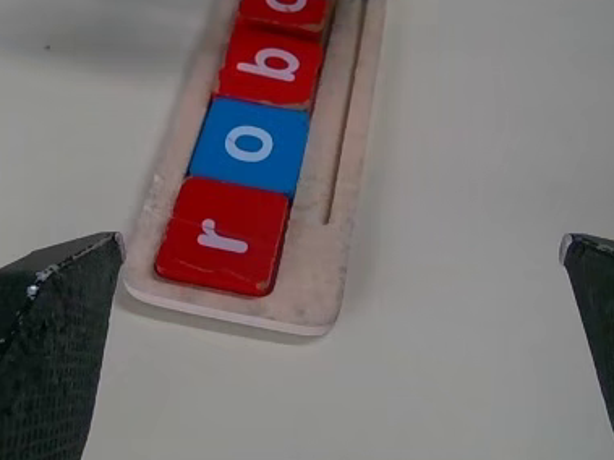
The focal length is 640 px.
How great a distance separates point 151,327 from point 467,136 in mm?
117

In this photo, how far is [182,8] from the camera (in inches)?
8.77

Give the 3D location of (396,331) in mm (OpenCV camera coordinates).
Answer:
(24, 27, 173)

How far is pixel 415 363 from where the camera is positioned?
168 mm

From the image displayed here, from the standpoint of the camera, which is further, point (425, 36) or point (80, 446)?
point (425, 36)

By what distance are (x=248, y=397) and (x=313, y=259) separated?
0.041m

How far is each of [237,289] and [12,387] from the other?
10.2 cm

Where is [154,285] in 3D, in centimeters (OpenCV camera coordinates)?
(-4.0, 1.5, 16.7)

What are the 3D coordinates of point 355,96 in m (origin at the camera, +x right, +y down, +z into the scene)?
(0.016, -0.044, 0.209)

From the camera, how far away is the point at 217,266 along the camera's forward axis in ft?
0.547

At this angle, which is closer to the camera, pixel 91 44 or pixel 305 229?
pixel 305 229

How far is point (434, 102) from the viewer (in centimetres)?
21.5

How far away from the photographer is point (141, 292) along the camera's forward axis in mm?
166

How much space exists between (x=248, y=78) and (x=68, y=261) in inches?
5.21

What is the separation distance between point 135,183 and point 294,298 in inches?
2.29

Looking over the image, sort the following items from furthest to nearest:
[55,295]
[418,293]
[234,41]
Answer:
[234,41], [418,293], [55,295]

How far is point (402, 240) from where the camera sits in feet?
0.613

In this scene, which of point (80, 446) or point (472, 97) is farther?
point (472, 97)

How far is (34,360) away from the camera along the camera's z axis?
6.9cm

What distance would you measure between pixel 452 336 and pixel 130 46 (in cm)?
13.9

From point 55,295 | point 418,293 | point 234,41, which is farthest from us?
point 234,41

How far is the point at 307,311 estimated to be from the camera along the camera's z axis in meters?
0.167

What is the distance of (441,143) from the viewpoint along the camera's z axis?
207 mm
